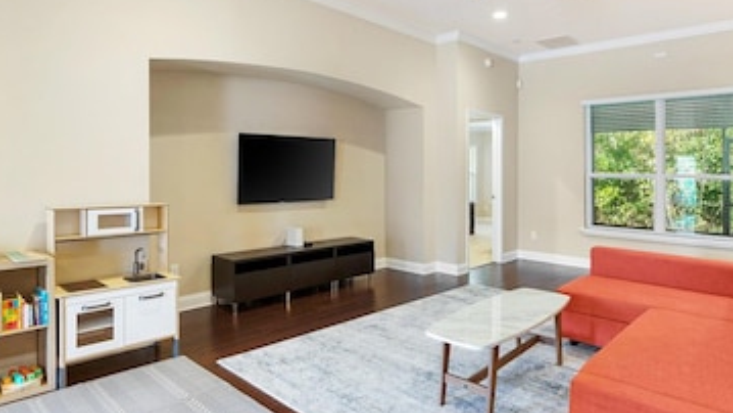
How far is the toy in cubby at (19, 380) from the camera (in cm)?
296.9
